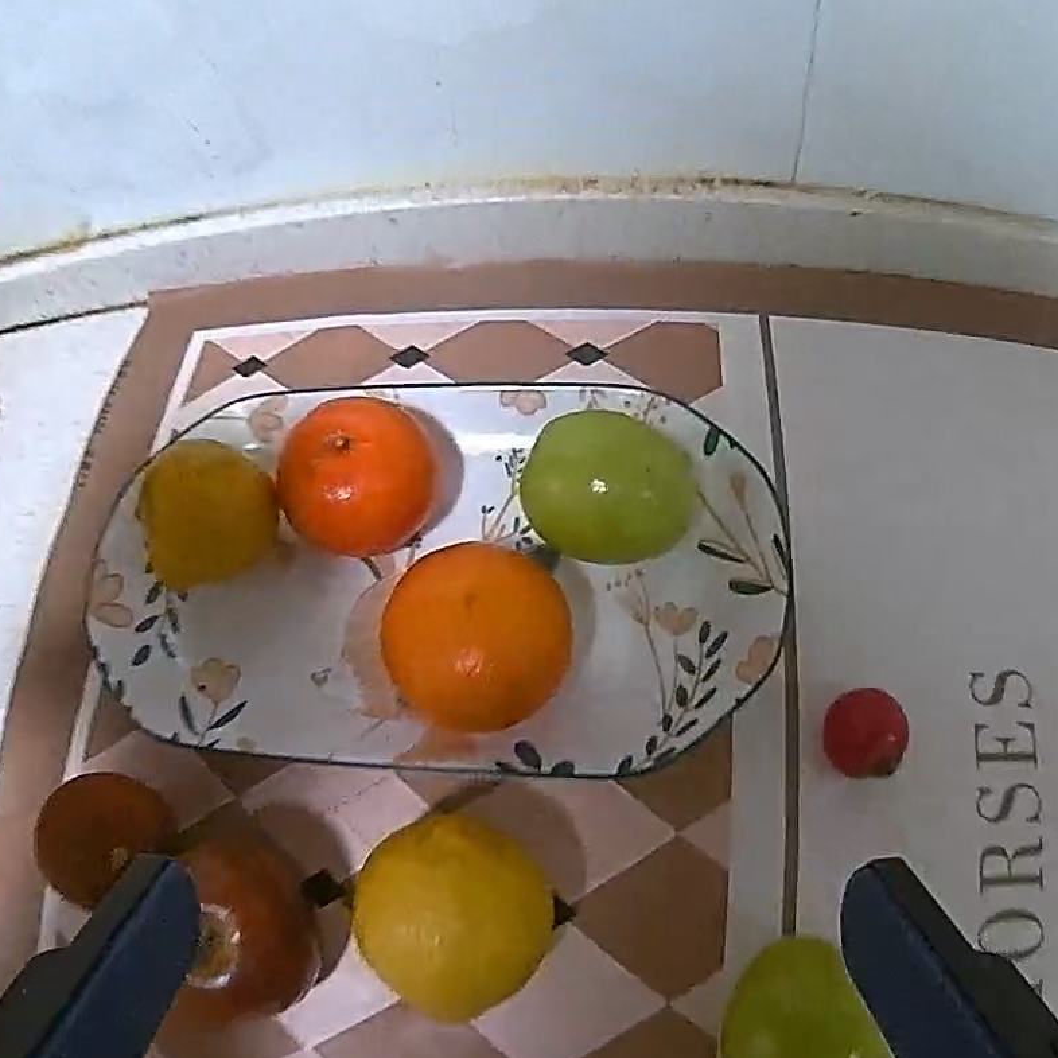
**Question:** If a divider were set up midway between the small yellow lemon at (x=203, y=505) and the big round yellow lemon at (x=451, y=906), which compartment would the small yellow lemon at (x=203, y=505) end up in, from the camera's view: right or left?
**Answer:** left

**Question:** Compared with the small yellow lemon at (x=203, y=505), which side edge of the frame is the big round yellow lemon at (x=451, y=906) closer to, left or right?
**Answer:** right

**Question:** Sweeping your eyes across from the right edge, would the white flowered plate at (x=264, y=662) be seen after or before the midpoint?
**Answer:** after

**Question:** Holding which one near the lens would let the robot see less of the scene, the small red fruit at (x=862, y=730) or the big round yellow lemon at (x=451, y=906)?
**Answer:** the big round yellow lemon

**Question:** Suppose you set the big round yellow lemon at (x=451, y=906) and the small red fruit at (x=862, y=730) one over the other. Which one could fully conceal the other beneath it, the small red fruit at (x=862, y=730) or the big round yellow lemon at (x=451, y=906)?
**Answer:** the big round yellow lemon

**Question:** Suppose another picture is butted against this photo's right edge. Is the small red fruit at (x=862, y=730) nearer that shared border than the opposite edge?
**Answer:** yes

